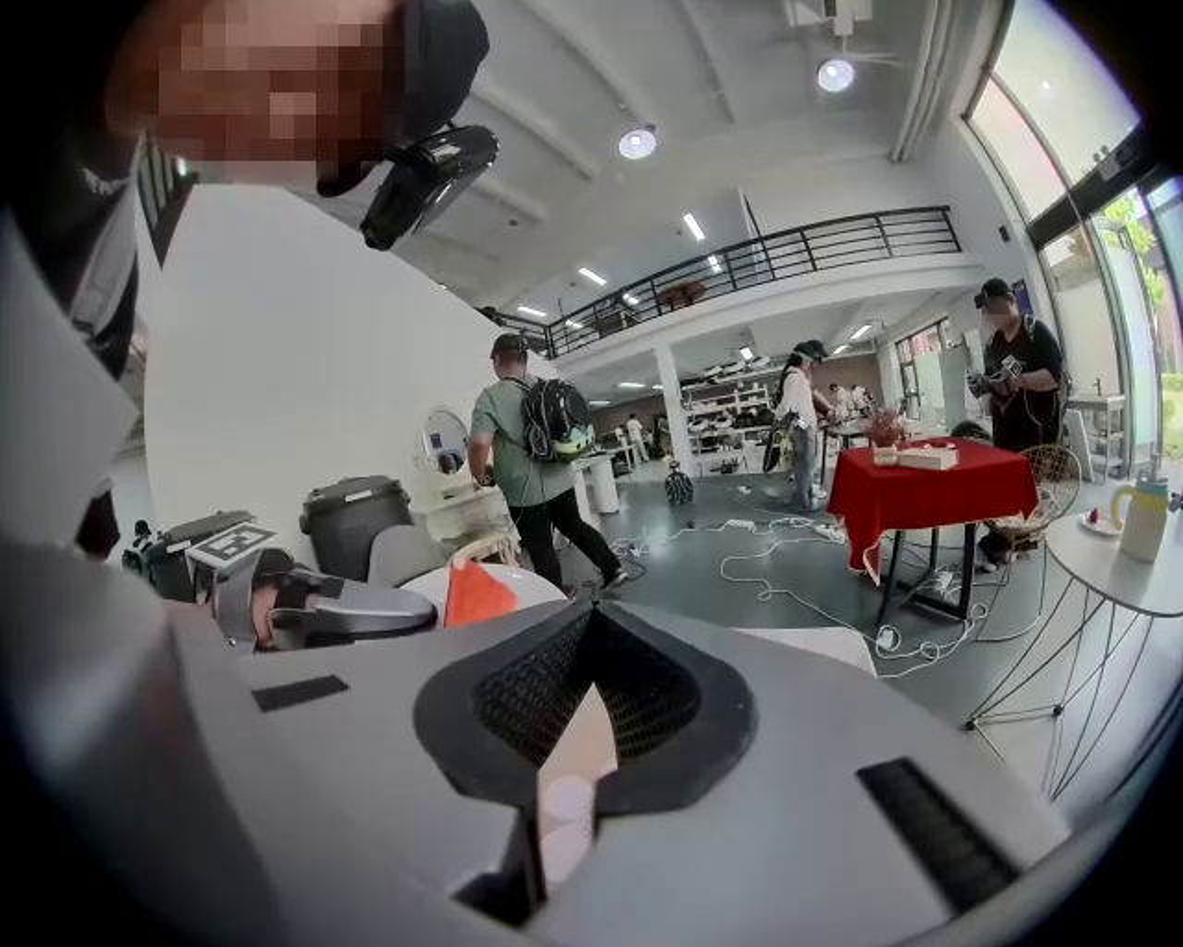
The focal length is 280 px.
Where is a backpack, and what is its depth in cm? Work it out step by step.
Pixel: (557, 415)
Endpoints: (547, 380), (562, 460)
Apparent size = sqrt((562 - 547)^2 + (460 - 380)^2) = 81 px
Real size: about 42.4 cm
Depth = focal length * real size / apparent size = 280 * 42.4 / 81 = 146.6 cm
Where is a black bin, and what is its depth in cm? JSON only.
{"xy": [342, 518], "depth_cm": 103.4}
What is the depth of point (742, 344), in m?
4.68
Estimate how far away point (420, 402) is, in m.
2.12
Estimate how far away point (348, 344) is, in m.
1.60
